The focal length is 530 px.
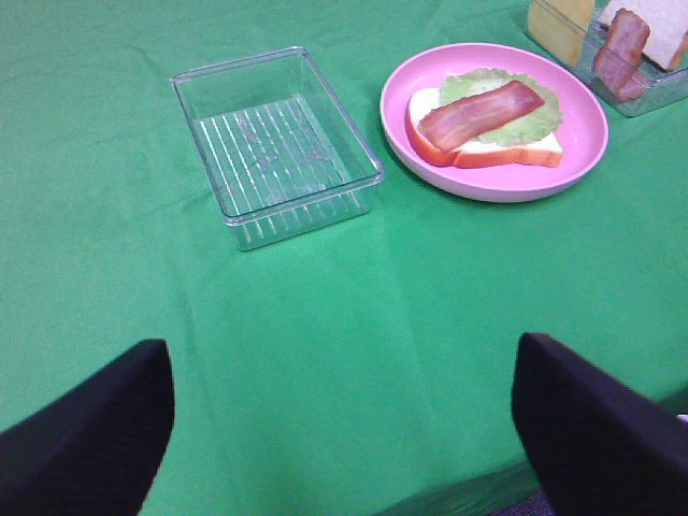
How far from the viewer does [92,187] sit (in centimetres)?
47.1

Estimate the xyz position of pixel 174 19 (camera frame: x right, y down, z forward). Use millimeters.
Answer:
(-198, -254, 634)

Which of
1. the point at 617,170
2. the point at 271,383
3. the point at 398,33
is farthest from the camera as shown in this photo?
the point at 398,33

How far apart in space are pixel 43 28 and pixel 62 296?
38.0 cm

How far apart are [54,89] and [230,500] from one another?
0.45m

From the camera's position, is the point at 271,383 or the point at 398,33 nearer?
the point at 271,383

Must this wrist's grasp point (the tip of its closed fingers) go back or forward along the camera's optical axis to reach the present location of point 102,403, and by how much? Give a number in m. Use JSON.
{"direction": "back", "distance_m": 0.032}

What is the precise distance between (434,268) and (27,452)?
372 mm

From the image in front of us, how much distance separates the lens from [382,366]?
0.38 metres

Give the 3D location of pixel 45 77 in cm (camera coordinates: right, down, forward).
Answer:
(-31.0, -16.4, 56.1)

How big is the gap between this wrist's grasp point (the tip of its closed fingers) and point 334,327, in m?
0.27

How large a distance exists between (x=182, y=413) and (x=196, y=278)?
0.10 meters

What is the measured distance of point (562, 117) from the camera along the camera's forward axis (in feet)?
1.71

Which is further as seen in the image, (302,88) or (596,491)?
(302,88)

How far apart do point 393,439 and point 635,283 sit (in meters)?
0.23

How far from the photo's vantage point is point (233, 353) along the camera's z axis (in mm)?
378

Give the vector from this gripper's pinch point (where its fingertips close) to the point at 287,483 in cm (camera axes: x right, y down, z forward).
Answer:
(-3.3, 12.1, 20.7)

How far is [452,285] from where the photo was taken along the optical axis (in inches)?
16.43

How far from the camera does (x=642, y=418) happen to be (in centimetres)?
8.2

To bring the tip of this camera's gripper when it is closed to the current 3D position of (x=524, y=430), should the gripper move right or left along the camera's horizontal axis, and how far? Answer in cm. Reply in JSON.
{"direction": "right", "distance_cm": 4.0}

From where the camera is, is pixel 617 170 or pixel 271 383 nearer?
pixel 271 383

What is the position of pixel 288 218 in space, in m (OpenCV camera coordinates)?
(-0.042, -0.012, 0.420)

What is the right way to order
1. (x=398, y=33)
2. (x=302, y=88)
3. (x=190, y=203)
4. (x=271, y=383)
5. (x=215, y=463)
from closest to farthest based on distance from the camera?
(x=215, y=463), (x=271, y=383), (x=190, y=203), (x=302, y=88), (x=398, y=33)

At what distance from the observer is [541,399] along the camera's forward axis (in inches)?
4.23

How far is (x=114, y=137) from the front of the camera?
51.0 centimetres

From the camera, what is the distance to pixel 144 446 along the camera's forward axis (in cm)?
10.4

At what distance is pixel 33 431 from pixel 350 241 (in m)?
0.37
